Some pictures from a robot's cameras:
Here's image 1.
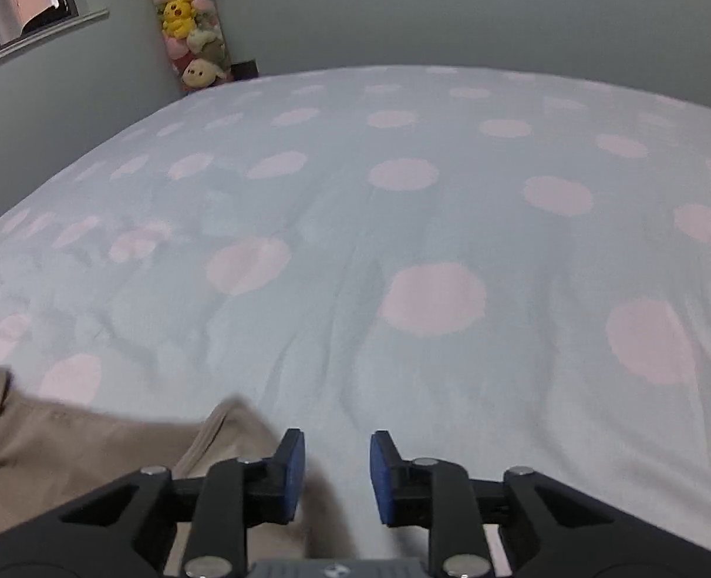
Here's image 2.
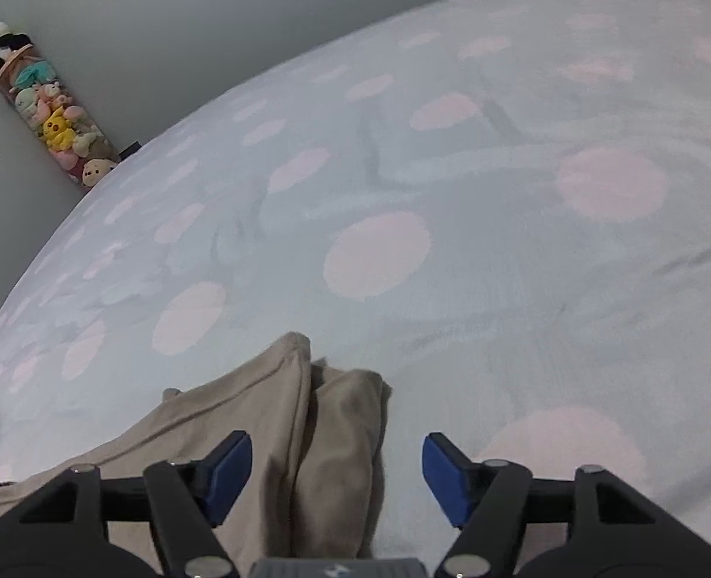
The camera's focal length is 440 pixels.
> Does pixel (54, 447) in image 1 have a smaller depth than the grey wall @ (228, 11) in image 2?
yes
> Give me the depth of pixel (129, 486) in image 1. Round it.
0.07 m
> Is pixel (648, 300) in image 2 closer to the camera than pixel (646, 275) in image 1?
yes
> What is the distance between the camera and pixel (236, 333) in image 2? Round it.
0.25 m
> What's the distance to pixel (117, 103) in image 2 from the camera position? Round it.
1.67 m
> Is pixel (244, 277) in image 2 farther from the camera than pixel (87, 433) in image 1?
yes
